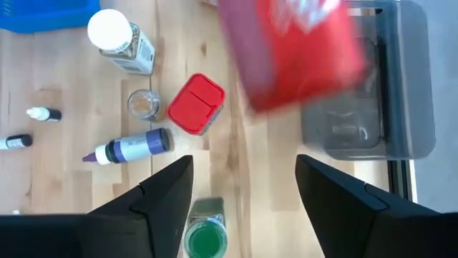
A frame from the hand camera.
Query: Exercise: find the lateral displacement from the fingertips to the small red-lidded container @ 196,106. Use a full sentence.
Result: Lining my fingers up with the small red-lidded container @ 196,106 takes a sideways move of 1.9 inches left.
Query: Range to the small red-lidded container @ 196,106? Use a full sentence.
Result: The scene depth at the small red-lidded container @ 196,106 is 10.8 inches.
